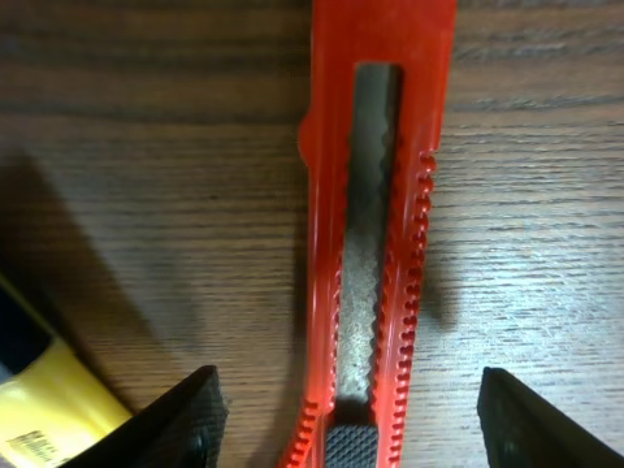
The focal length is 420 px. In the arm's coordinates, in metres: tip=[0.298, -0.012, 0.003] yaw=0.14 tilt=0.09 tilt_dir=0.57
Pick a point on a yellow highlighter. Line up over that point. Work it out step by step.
Yellow highlighter: at (24, 394)
Going straight down, the gripper lands at: (350, 367)
Gap right in the picture ≈ -0.069 m
Gap up in the picture ≈ 0.004 m
Picture right, in the arm's axes = (cos(yaw), sin(yaw)) = (cos(0.14), sin(0.14)) = (0.990, 0.140)
Picture up, in the arm's axes = (-sin(yaw), cos(yaw)) = (-0.140, 0.990)
Move = gap right × picture right + gap up × picture up = -0.069 × (0.990, 0.140) + 0.004 × (-0.140, 0.990) = (-0.069, -0.006) m
Target = tip + move = (0.298, -0.012) + (-0.069, -0.006) = (0.229, -0.018) m
Length of the move = √((-0.069)² + (-0.006)²) = 0.069 m
Lined up to begin with (within 0.02 m)? 0.069 ≥ 0.02, so no
